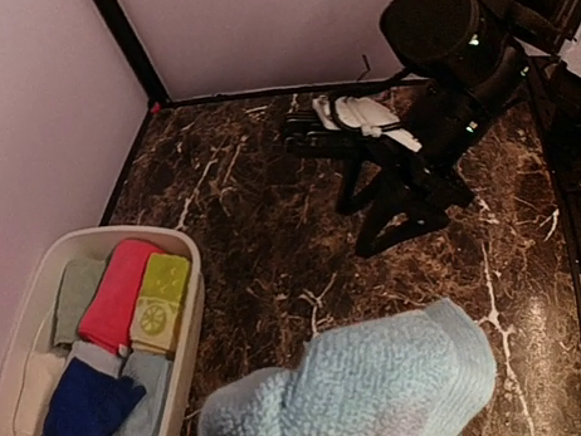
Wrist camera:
Q1. Can you tell me whether the spot at column 331, row 101 or the spot at column 24, row 376 is closer to the camera?
1: the spot at column 24, row 376
2: the spot at column 331, row 101
A1. 2: the spot at column 331, row 101

Q2. what depth is the spot at column 206, row 233 at
1: 33 centimeters
2: 63 centimeters
3: 9 centimeters
4: 17 centimeters
A2. 2: 63 centimeters

Q3. The spot at column 377, row 59 — depth?
1: 77 centimeters
2: 39 centimeters
A3. 1: 77 centimeters

Q4. Tell which is farther away: the spot at column 576, row 210 or the spot at column 130, row 392.
1: the spot at column 576, row 210
2: the spot at column 130, row 392
A4. 1: the spot at column 576, row 210

Q5. From this vantage point, how far off is the spot at column 370, row 376?
1: 1 centimeter
2: 9 centimeters
3: 2 centimeters
4: 4 centimeters
A5. 2: 9 centimeters

